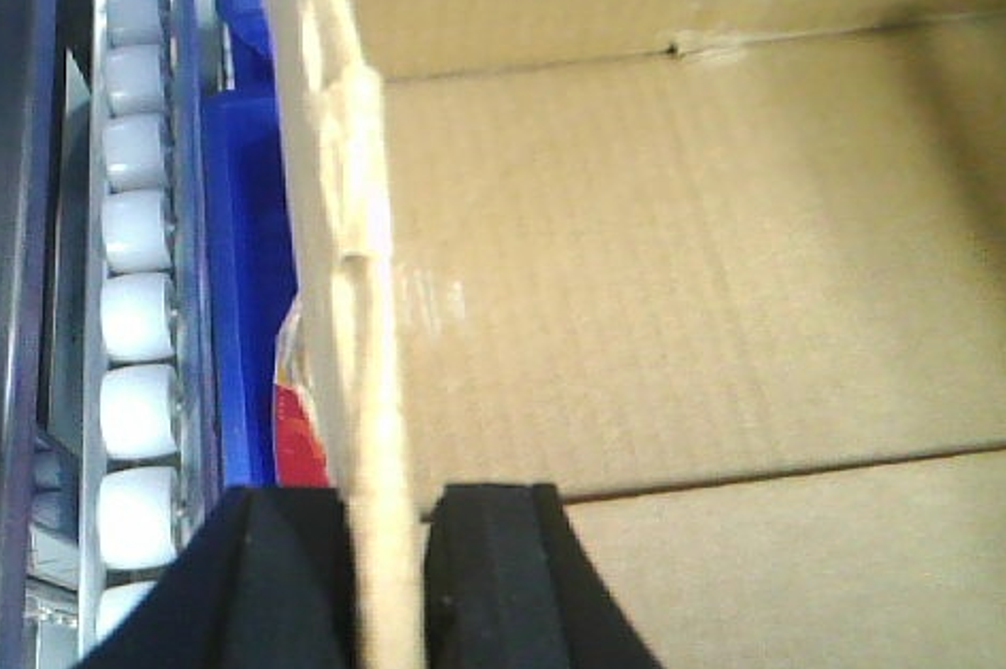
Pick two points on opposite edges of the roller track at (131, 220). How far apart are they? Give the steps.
Real span ~ 4.0 cm
Opposite edges: (89, 219), (198, 222)
Span in pixels = sqrt((198 - 89)**2 + (222 - 219)**2) = 109 px
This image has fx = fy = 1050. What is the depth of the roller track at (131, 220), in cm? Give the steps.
Depth = focal length * real span / span in pixels = 1050 * 4.0 / 109 = 38.5 cm
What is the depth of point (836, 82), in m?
0.363
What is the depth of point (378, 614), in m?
0.092
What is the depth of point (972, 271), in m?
0.332
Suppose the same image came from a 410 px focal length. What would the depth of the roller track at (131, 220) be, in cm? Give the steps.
Depth = focal length * real span / span in pixels = 410 * 4.0 / 109 = 15.0 cm
